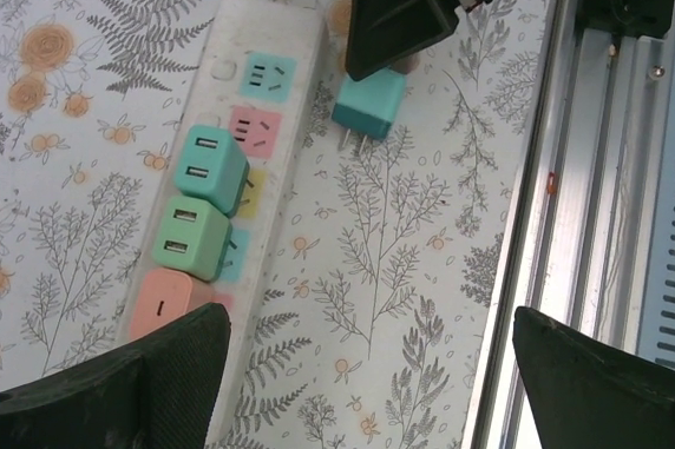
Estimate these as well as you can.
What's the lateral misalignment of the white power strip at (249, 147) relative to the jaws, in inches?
3.2 in left
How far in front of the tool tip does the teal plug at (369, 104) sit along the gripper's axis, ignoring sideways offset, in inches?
7.9 in
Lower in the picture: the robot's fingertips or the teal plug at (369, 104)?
The robot's fingertips
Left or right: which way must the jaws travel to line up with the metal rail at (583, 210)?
Right
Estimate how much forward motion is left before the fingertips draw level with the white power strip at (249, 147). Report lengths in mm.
170 mm
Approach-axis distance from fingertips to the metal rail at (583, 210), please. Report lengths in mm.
160 mm
